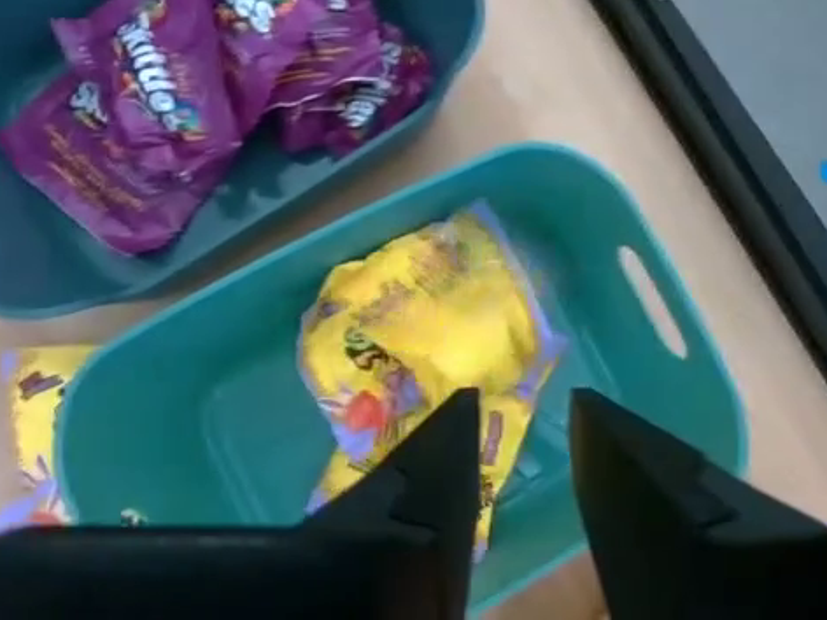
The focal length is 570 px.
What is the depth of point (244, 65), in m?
0.23
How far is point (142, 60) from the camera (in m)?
0.23
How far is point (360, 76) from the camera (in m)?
0.24
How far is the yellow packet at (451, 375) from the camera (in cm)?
23.3
